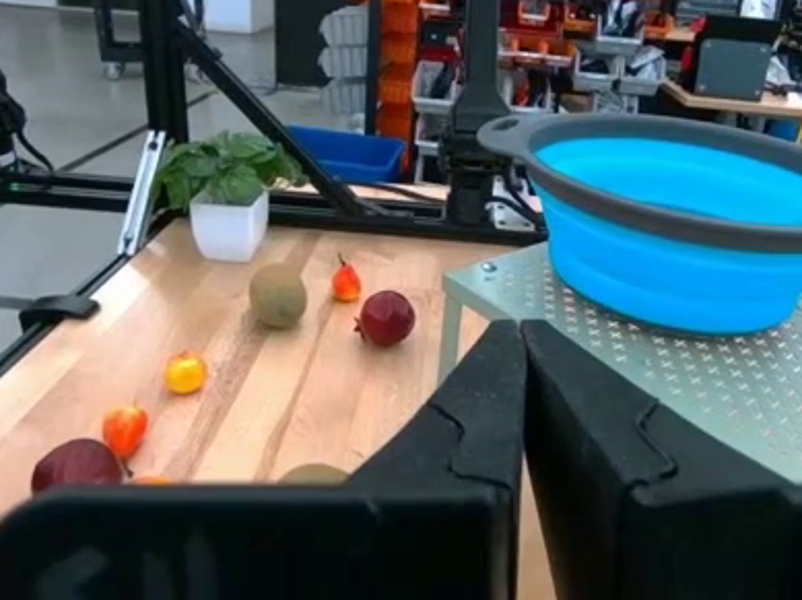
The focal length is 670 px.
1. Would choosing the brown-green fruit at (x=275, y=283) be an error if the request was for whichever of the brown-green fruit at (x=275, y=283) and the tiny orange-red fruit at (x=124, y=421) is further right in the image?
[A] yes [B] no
[B]
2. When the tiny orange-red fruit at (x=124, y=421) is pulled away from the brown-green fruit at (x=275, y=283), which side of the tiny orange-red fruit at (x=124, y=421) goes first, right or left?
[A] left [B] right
[A]
